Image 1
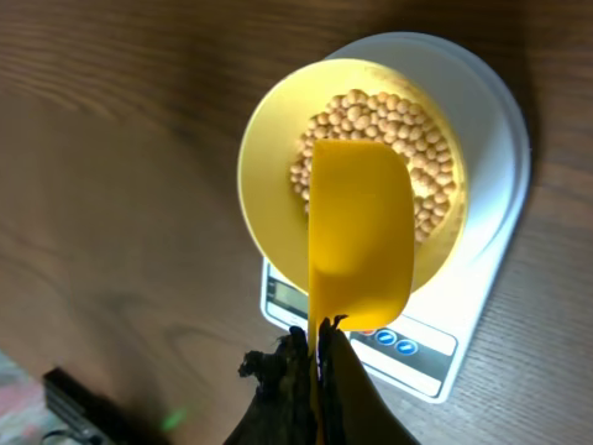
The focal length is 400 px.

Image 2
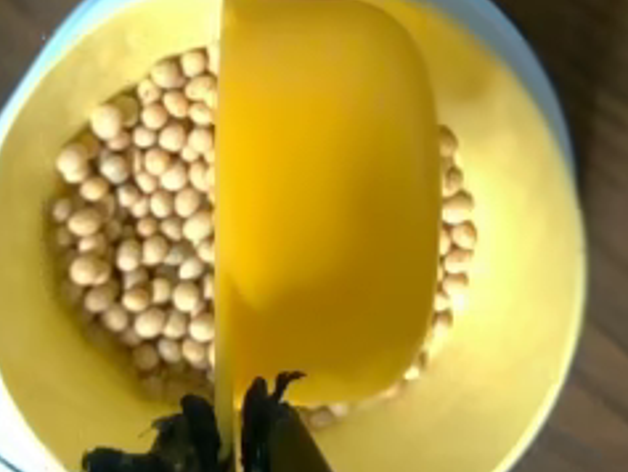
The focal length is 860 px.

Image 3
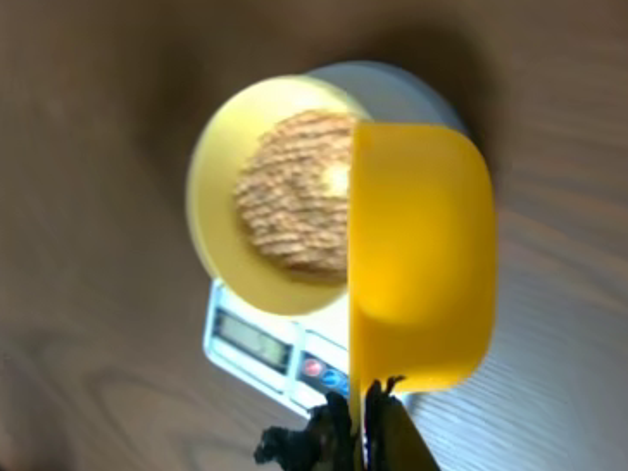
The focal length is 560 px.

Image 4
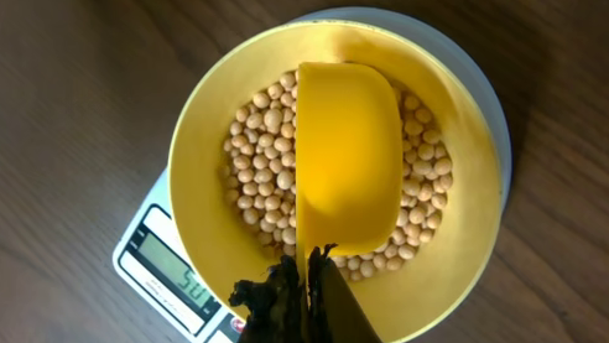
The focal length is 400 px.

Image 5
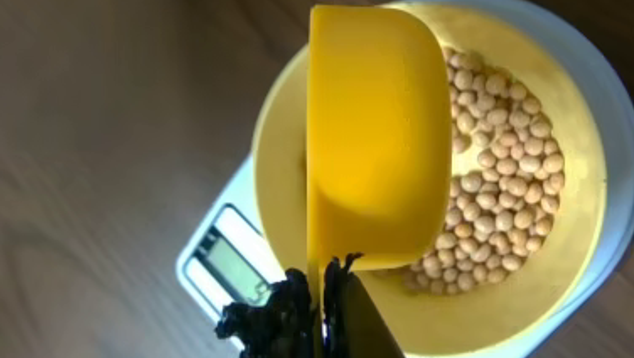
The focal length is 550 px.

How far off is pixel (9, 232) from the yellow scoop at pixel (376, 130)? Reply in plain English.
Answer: The straight-line distance between the yellow scoop at pixel (376, 130) and pixel (9, 232) is 352 mm.
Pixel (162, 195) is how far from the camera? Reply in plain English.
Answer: Measured from the camera, pixel (162, 195) is 326 mm away.
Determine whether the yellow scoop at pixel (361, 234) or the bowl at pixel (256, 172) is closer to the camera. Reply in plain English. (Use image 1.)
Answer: Between the yellow scoop at pixel (361, 234) and the bowl at pixel (256, 172), the lens is nearest to the yellow scoop.
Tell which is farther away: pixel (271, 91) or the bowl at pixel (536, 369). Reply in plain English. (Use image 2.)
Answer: In terms of distance to the camera, between pixel (271, 91) and the bowl at pixel (536, 369) the larger belongs to the bowl at pixel (536, 369).
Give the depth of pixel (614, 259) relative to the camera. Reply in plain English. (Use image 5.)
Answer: Measured from the camera, pixel (614, 259) is 217 mm away.
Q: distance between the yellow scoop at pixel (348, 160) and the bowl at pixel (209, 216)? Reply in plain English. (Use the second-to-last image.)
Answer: From the yellow scoop at pixel (348, 160) to the bowl at pixel (209, 216) it is 78 mm.
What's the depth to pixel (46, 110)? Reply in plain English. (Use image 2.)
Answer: Relative to the camera, pixel (46, 110) sits at a depth of 168 mm.
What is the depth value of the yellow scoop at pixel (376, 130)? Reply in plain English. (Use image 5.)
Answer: The estimated depth of the yellow scoop at pixel (376, 130) from the camera is 115 mm.
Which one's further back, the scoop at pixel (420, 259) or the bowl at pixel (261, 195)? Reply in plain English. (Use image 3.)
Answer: Between the bowl at pixel (261, 195) and the scoop at pixel (420, 259), the one that lies farther from the camera is the bowl.
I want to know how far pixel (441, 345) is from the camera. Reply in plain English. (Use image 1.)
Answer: Along the camera's viewing axis, pixel (441, 345) is 248 mm out.
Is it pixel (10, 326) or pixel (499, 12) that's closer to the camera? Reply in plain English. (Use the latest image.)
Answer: Checking pixel (10, 326) against pixel (499, 12), the one with less depth is pixel (499, 12).
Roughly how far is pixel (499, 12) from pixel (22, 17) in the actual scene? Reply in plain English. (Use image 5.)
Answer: The Euclidean distance from pixel (499, 12) to pixel (22, 17) measures 315 mm.
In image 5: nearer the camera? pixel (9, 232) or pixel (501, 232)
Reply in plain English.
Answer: For pixel (9, 232) versus pixel (501, 232), closer to the camera is pixel (501, 232).
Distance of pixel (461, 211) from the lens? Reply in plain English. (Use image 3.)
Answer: Measured from the camera, pixel (461, 211) is 113 mm away.
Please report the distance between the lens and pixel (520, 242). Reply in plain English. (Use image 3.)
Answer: Pixel (520, 242) sits 300 mm from the camera.
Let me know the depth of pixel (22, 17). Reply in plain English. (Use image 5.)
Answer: In camera coordinates, pixel (22, 17) has a depth of 360 mm.
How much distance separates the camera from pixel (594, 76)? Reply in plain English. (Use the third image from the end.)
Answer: Pixel (594, 76) has a depth from the camera of 276 mm.
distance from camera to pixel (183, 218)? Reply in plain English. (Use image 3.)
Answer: Pixel (183, 218) lies at roughly 426 mm from the camera.
